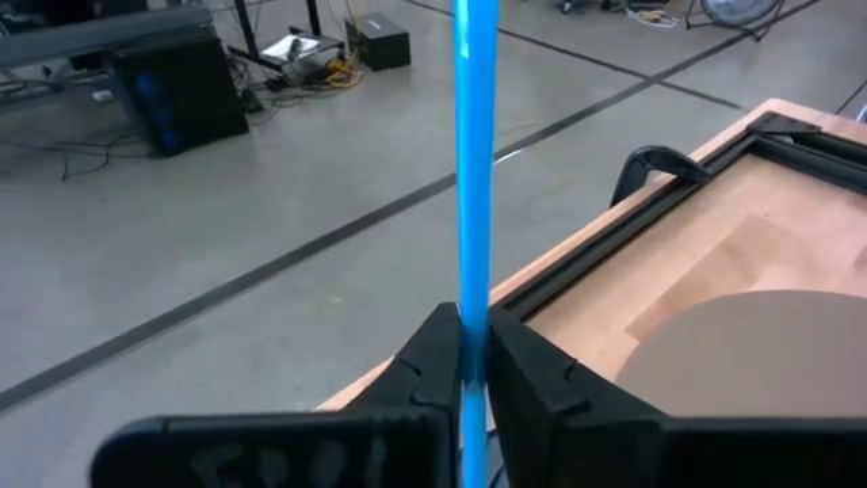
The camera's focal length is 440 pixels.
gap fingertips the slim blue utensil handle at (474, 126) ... 0.052 metres.
